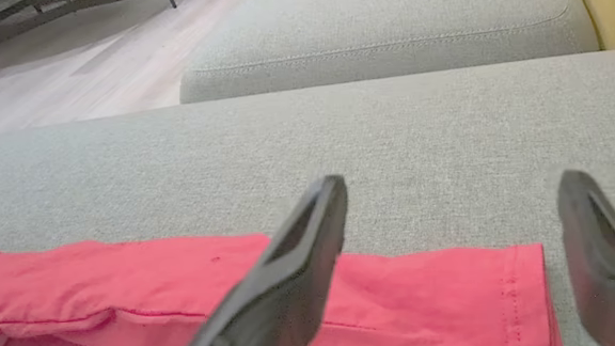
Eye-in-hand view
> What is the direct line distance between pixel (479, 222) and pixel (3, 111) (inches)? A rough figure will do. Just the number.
76
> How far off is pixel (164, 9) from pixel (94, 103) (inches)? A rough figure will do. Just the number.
35
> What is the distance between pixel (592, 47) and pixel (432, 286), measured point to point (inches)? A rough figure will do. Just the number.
20
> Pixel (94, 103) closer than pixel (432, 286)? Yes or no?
no
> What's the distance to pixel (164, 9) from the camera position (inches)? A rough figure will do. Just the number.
98
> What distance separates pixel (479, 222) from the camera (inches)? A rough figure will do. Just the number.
11
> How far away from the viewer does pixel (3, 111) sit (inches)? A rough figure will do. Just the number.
75
